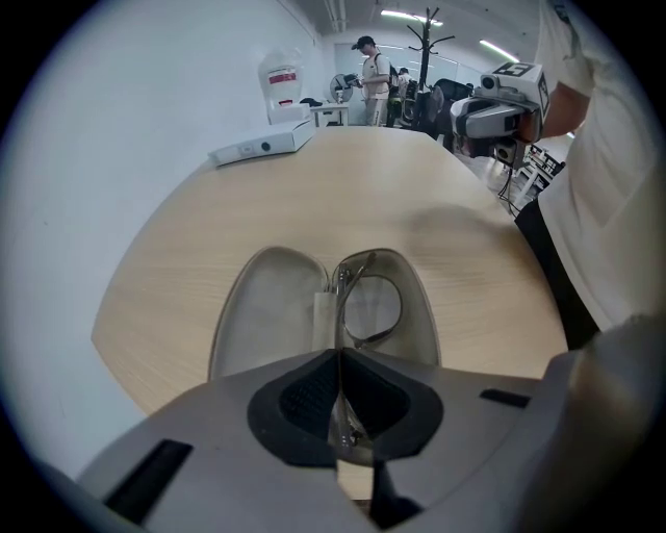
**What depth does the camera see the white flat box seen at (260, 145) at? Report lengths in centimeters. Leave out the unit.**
36.5

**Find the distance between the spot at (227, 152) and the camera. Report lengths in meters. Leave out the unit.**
0.377

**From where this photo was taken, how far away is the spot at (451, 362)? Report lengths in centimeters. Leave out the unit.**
12.0

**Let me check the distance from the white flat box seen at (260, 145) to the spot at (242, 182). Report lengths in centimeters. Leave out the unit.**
15.9

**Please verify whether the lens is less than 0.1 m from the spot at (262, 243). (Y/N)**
N.

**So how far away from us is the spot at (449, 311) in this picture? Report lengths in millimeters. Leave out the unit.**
148

